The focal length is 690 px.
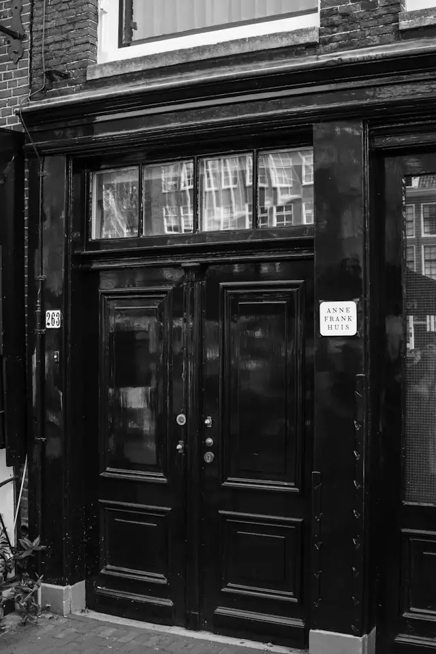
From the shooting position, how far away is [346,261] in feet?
14.7

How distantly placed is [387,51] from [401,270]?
1.38 meters

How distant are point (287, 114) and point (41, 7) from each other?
2.45m

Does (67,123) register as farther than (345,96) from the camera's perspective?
Yes

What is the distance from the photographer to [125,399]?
543 centimetres

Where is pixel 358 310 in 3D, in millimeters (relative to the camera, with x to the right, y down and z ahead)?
(906, -103, 4449)

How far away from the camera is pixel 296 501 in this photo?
4812mm

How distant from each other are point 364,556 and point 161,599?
1.70 m

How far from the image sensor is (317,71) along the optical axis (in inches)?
178

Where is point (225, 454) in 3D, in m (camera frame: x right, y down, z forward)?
(0.05, 0.93, 5.04)

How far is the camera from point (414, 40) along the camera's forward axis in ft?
14.2

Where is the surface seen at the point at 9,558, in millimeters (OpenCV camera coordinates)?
(-1626, 1807, 5395)

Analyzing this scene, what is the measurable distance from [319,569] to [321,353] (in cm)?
142

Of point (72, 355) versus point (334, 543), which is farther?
point (72, 355)

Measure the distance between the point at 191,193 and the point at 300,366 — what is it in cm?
157

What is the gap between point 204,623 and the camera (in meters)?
5.09

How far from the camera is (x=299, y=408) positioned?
4812mm

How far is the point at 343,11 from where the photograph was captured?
459cm

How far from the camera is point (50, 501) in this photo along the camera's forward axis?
5441 millimetres

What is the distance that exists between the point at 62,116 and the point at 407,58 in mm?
2633
